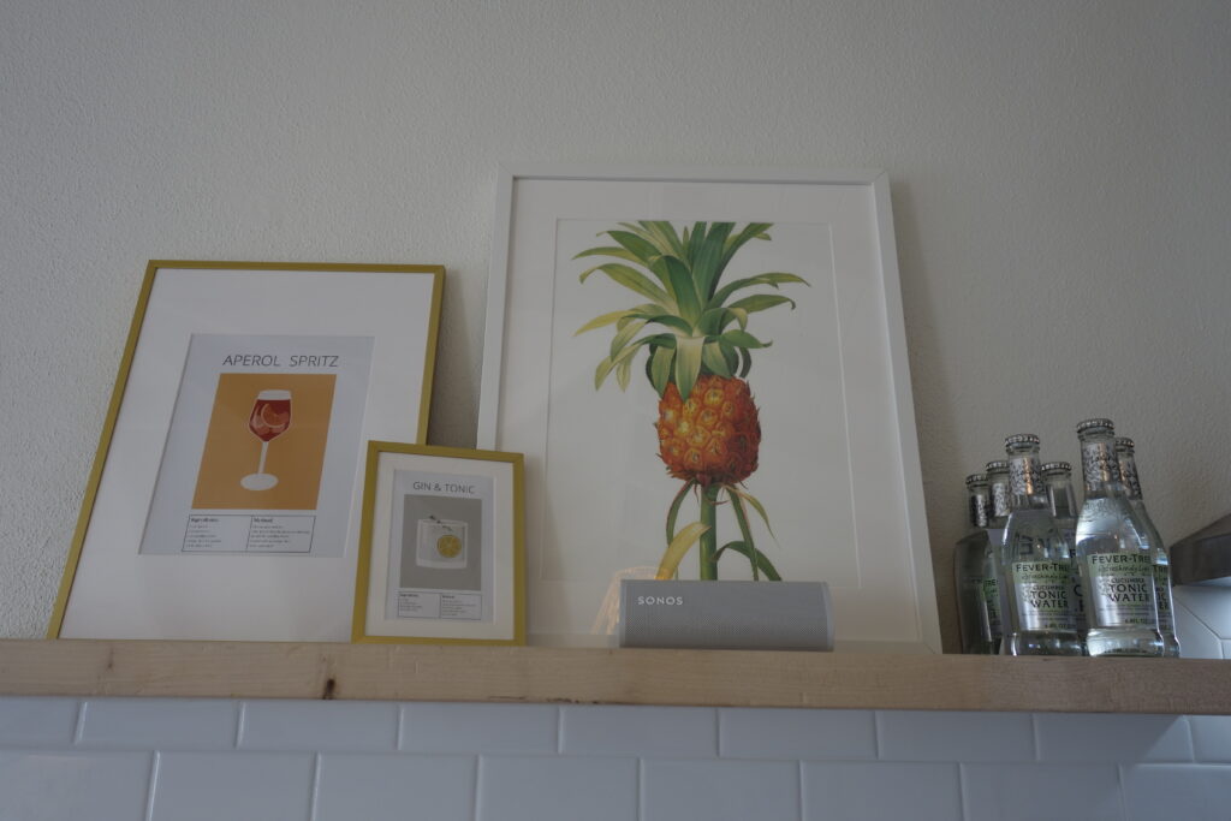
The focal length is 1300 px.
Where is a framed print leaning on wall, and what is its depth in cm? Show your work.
Position in the image: (707, 393)
Edge pixels: (541, 167), (894, 648)
Apparent span = sqrt((894 - 541)^2 + (648 - 167)^2) = 597 px
Physical span ≈ 54.3 cm
Distance = focal length * physical span / apparent span = 1300 * 54.3 / 597 = 118.2 cm
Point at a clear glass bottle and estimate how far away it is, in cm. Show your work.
Position in the image: (1114, 554)
Edge pixels: (1092, 418), (1129, 655)
Apparent span = sqrt((1129 - 1092)^2 + (655 - 418)^2) = 240 px
Physical span ≈ 18.9 cm
Distance = focal length * physical span / apparent span = 1300 * 18.9 / 240 = 102.4 cm
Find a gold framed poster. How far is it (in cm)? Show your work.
Position in the image: (248, 450)
Edge pixels: (125, 637), (362, 265)
Apparent span = sqrt((362 - 125)^2 + (637 - 265)^2) = 441 px
Physical span ≈ 39.5 cm
Distance = focal length * physical span / apparent span = 1300 * 39.5 / 441 = 116.4 cm
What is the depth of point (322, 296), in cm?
122.5
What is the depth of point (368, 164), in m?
1.287
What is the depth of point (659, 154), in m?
1.283
